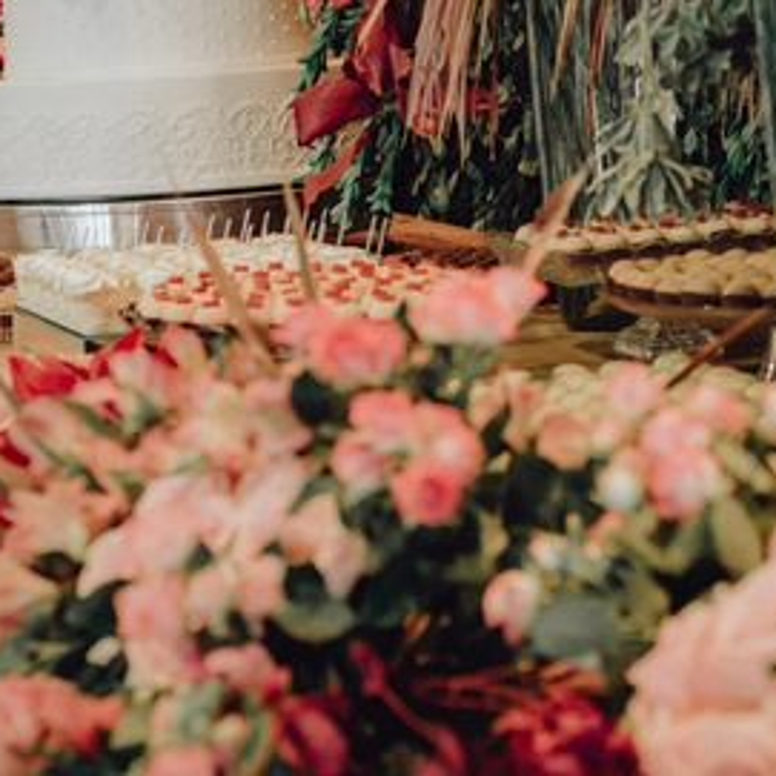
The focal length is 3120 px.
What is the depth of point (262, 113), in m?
3.78
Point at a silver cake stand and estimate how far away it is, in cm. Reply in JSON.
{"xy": [113, 221], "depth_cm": 366.9}
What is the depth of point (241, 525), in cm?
184.7
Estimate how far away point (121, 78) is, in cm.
372.9
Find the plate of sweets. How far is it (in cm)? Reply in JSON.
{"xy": [290, 287], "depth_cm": 280.4}
